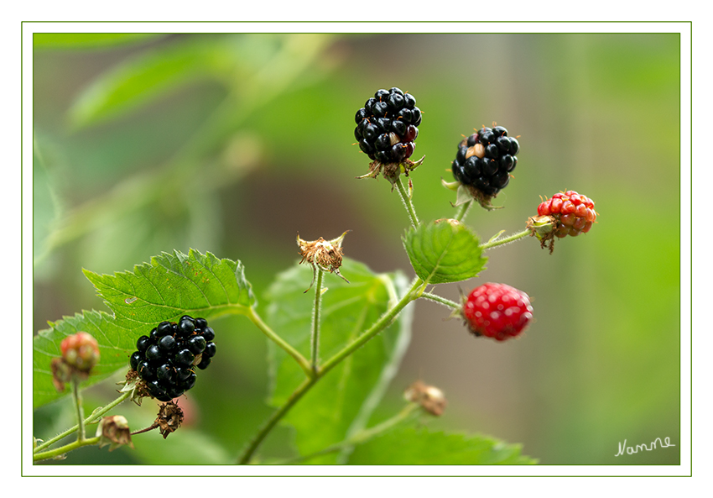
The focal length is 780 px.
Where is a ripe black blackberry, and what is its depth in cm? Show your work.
Pixel: (173, 356)
Edges: (145, 384), (207, 322)
Size in the image = √((207 - 145)² + (384 - 322)²) = 88 px
Physical size ≈ 2.1 cm
Distance = focal length × physical size / size in the image = 780 × 2.1 / 88 = 18.6 cm
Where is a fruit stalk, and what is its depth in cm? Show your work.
Pixel: (330, 365)
Edges: (239, 458), (422, 281)
Size in the image = √((422 - 239)² + (458 - 281)²) = 255 px
Physical size ≈ 6.3 cm
Distance = focal length × physical size / size in the image = 780 × 6.3 / 255 = 19.3 cm
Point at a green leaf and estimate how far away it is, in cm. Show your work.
Pixel: (143, 310)
Edges: (34, 364), (241, 263)
Size in the image = √((241 - 34)² + (364 - 263)²) = 230 px
Physical size ≈ 5.7 cm
Distance = focal length × physical size / size in the image = 780 × 5.7 / 230 = 19.3 cm
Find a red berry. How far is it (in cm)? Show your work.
Pixel: (497, 311)
Edges: (463, 309), (532, 312)
Size in the image = √((532 - 463)² + (312 - 309)²) = 69 px
Physical size ≈ 1.6 cm
Distance = focal length × physical size / size in the image = 780 × 1.6 / 69 = 18.1 cm
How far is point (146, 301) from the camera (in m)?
0.192
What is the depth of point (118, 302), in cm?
19.2
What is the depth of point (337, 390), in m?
0.250
